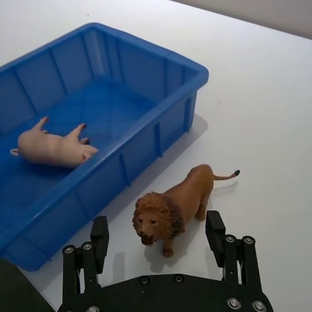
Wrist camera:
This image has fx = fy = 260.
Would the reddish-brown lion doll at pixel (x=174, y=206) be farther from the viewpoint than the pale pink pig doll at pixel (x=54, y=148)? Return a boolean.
False

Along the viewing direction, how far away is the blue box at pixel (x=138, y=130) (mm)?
201 mm

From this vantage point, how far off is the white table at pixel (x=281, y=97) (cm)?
32.7 cm

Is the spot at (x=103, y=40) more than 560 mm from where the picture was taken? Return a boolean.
False

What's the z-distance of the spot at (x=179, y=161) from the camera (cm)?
27.1 cm

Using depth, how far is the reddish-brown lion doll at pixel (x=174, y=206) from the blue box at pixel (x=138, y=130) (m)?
0.067 m

